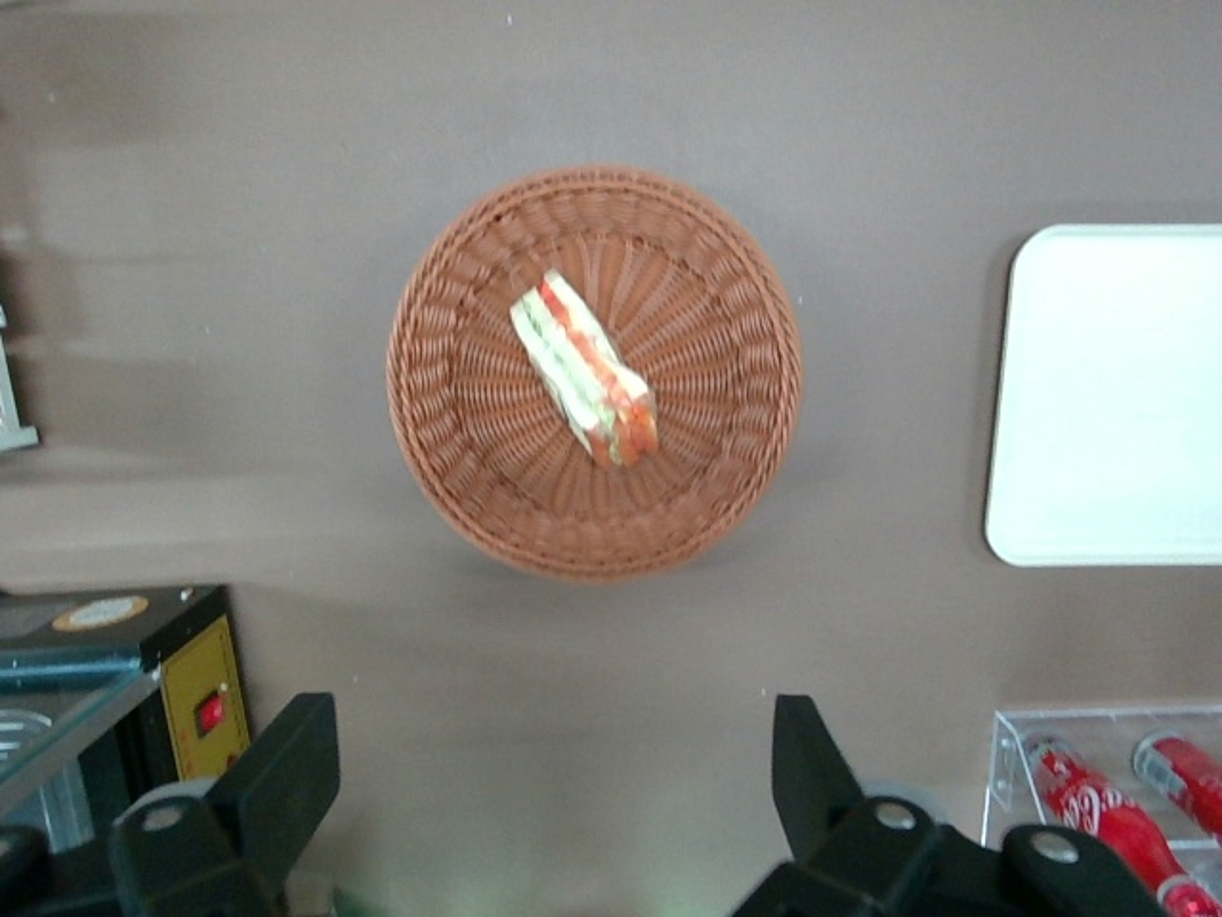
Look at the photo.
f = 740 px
Operator: Is the reddish-brown wicker basket seen at column 442, row 459's width under 46 cm?
Robot: Yes.
Operator: I want to know how far the cream tray is from the camera. Measure in centimetres. Just the number.
Robot: 58.0
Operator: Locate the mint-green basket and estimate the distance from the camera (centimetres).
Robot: No mint-green basket visible.
Operator: Where in the image do you see the sandwich, and how far from the camera (in centimetres)?
Robot: column 583, row 369, 47.0 cm
Operator: Point to a red button, then give the depth in centimetres.
Robot: column 207, row 711, 56.5 cm
